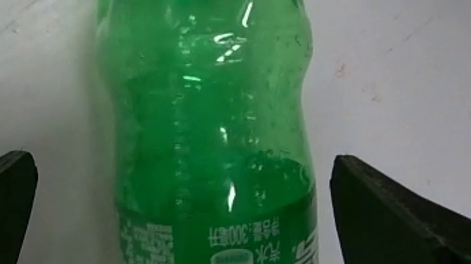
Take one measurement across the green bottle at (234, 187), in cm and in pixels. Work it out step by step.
Physical size: about 5.7 cm
Edge pixels: (115, 196), (313, 182)
Apparent size = sqrt((313 - 115)^2 + (196 - 182)^2) = 198 px
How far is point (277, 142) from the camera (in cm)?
14.6
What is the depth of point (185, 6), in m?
0.140
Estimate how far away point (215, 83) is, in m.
0.141
